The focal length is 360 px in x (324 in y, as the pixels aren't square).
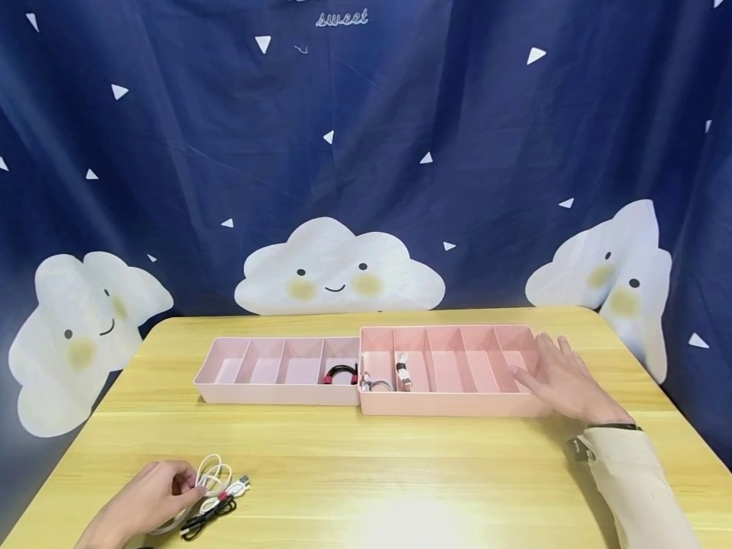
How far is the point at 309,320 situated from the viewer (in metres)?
0.802

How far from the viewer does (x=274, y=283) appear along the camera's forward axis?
76.5cm

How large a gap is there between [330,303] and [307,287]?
0.072 metres

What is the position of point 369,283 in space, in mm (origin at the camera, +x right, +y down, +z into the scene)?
(7, 23, 784)

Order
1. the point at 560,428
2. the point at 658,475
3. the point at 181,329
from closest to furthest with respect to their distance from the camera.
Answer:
the point at 658,475
the point at 560,428
the point at 181,329

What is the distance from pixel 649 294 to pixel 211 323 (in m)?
0.864

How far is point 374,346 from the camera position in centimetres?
70.9

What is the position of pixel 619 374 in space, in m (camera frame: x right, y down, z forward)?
(0.442, 0.194, 0.658)

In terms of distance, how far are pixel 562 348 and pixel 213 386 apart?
60.7 cm

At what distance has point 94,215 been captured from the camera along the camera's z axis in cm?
66.9

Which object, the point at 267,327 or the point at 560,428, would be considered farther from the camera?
the point at 267,327

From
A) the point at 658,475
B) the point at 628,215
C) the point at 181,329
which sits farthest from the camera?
the point at 181,329

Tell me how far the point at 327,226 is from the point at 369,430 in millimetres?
411

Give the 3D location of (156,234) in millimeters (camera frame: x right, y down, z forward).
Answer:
(-429, -91, 704)

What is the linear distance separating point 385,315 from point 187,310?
0.477 metres

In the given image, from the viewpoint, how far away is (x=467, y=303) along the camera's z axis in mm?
825

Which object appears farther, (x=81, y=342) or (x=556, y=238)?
(x=556, y=238)

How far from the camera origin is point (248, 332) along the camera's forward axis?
74.5 cm

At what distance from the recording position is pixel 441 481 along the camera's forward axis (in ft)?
1.679

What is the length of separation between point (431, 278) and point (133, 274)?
0.671m

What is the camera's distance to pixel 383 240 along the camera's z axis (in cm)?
73.1

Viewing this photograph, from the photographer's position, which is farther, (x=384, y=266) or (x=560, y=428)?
(x=384, y=266)

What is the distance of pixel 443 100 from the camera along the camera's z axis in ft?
1.859
